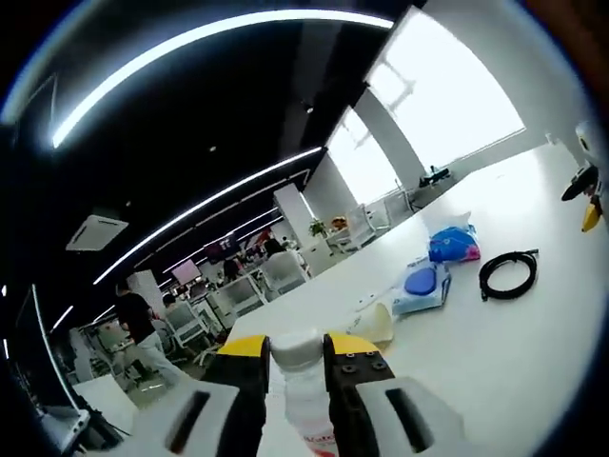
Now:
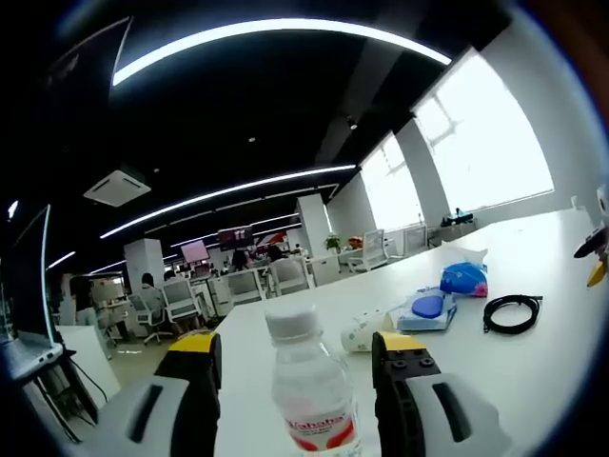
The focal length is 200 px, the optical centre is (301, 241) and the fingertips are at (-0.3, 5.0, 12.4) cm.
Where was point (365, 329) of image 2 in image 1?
[361, 324]
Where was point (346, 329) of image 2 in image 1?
[343, 326]
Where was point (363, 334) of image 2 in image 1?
[359, 329]
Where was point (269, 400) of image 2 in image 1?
[286, 421]
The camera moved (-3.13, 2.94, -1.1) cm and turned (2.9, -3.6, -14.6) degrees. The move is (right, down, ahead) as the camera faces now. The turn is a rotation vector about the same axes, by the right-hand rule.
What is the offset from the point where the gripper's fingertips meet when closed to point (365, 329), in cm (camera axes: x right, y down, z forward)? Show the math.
Match in image 1: (361, 324)
Lens distortion: large, but it has little effect on this depth
With the camera's turn undone = (361, 324) rotated by (-2.9, 3.6, 14.6) degrees = (351, 352)
Disparity in y = 352 - 329 = 23 px
Pixels from centre = 352 - 241 = 111 px
Depth = (focal length · move down - pixels from centre · move ahead) / disparity = (200 · 2.94 - 111 · (-1.1)) / 23 = (588 - (-122.1)) / 23 = 710.1 / 23 = 30.9 cm
Right of the camera ≈ 11.2 cm
Down from the camera ≈ 15.2 cm
Offset = (right, down, depth) - fingertips = (11.2, 15.2, 30.9) - (-0.3, 5.0, 12.4) = (11.5, 10.2, 18.5) cm
If I closed now, would that point be between the fingertips? no
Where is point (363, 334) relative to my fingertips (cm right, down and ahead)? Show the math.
Match in image 1: (359, 329)
Lens distortion: large, but it has little effect on this depth
With the camera's turn undone = (359, 329) rotated by (-2.9, 3.6, 14.6) degrees = (348, 357)
Disparity in y = 357 - 334 = 23 px
Pixels from centre = 357 - 241 = 116 px
Depth = (focal length · move down - pixels from centre · move ahead) / disparity = (200 · 2.94 - 116 · (-1.1)) / 23 = (588 - (-127.6)) / 23 = 715.6 / 23 = 31.1 cm
Right of the camera ≈ 10.8 cm
Down from the camera ≈ 16.2 cm
Offset = (right, down, depth) - fingertips = (10.8, 16.2, 31.1) - (-0.3, 5.0, 12.4) = (11.1, 11.2, 18.7) cm
If I closed now, would that point be between the fingertips? no
